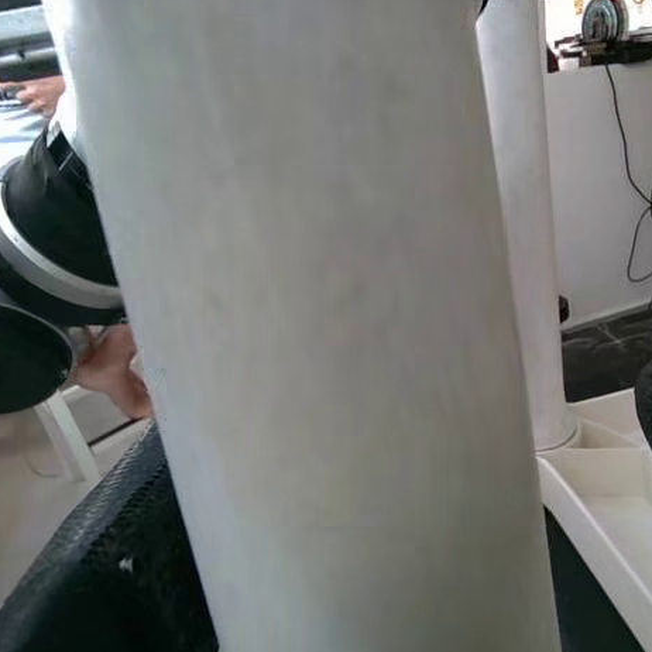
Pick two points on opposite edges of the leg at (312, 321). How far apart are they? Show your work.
True span ≈ 4.0 cm
Edges: (139, 345), (511, 295)
Span in the image = √((511 - 139)² + (345 - 295)²) = 375 px
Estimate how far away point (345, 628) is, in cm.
5.8
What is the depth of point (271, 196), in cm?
5.3
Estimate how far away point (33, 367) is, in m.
0.221
